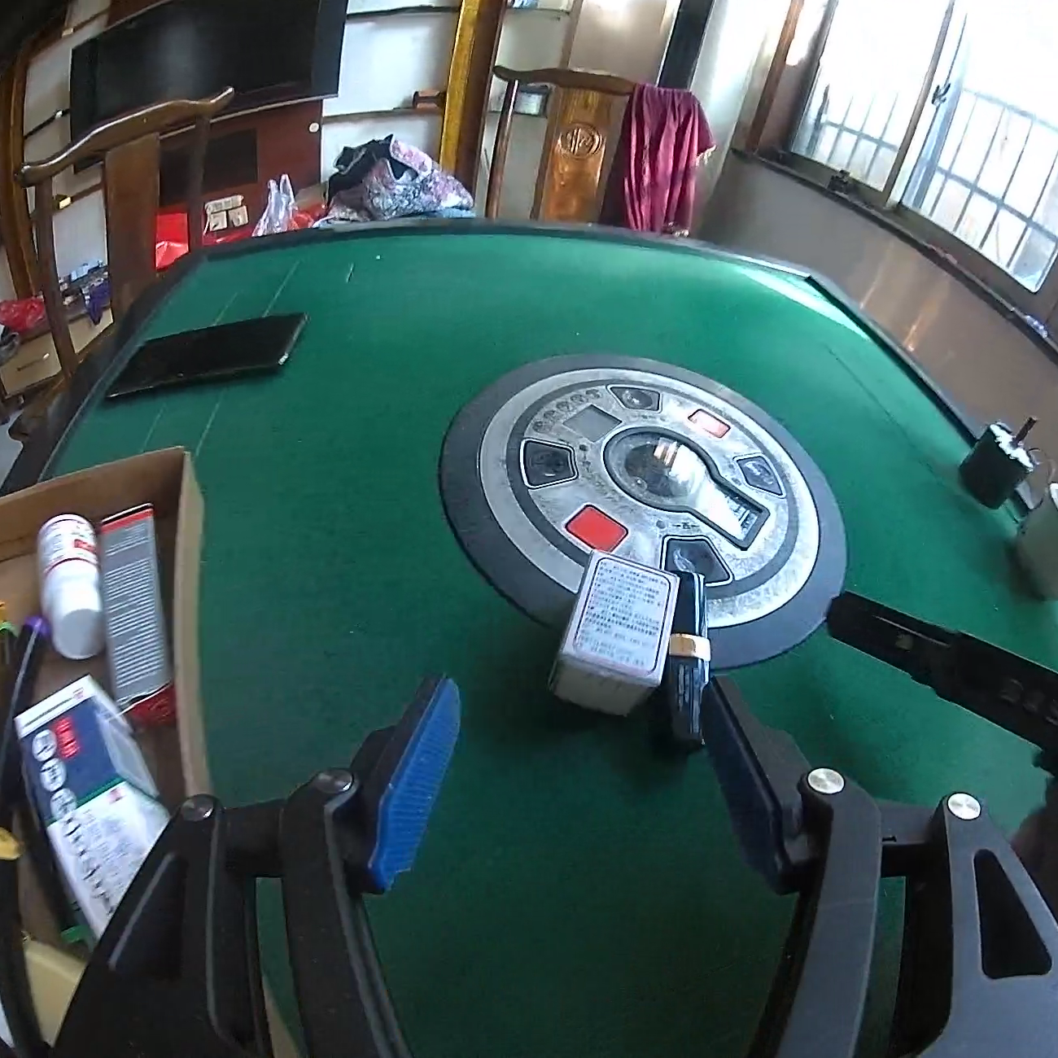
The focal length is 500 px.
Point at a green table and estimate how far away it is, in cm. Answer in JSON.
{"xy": [339, 505], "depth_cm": 21.1}
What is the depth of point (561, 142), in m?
0.872
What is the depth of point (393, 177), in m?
1.199
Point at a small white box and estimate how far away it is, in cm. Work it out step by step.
Pixel: (613, 636)
Opposite edges: (595, 710), (640, 565)
Apparent size = √((640 − 595)² + (710 − 565)²) = 152 px
Actual size ≈ 5.3 cm
Depth = focal length × actual size ÷ apparent size = 500 × 5.3 ÷ 152 = 17.4 cm
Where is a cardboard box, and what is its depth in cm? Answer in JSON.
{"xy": [194, 521], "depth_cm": 17.3}
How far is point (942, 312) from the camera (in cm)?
93.4
